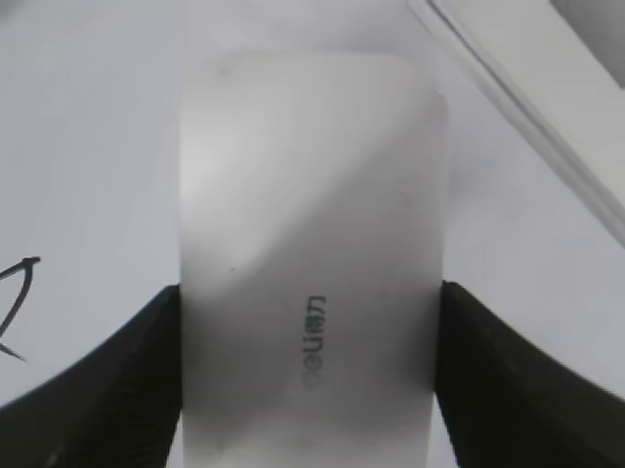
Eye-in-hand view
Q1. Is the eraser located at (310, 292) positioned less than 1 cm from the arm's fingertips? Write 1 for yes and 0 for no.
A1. 0

